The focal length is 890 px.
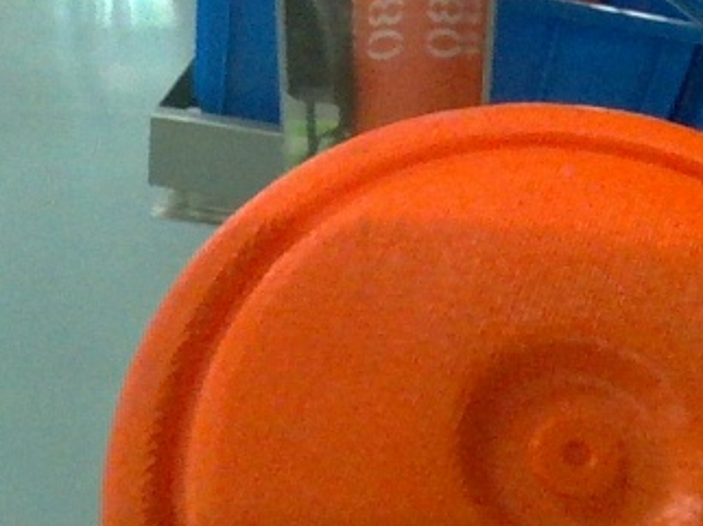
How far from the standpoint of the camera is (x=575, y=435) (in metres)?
0.068

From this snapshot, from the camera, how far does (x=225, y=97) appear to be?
84.8cm

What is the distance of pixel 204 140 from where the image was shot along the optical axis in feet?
2.648

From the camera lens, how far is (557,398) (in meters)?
0.070

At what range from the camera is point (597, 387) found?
70mm

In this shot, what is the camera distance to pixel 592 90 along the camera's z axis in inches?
32.87

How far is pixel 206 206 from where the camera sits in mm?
859

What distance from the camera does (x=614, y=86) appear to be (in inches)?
32.57

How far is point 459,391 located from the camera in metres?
0.070
